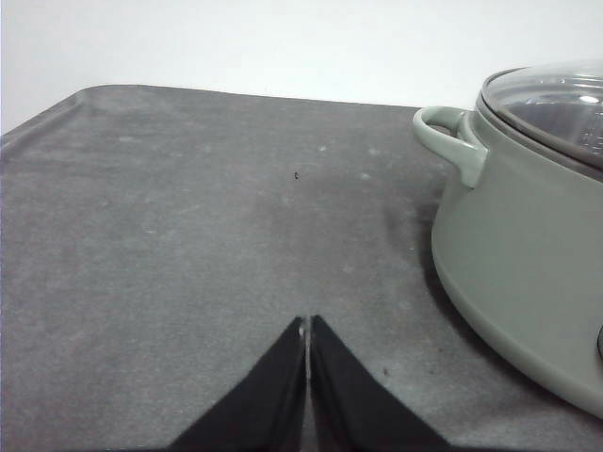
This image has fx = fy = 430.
(1) what is distance of point (33,385) to the camera
In centimeters, please. No need to be exact. Tell me briefly.
Solution: Around 23cm.
(2) point (148,196) or point (45,301) nearer to camera
Answer in a sentence.
Solution: Point (45,301) is the nearer one.
(3) Work out how far point (303,90) is from the camera's viewpoint. In centimeters, please. No need to be exact. Tell me briefly.
Solution: 71cm from the camera.
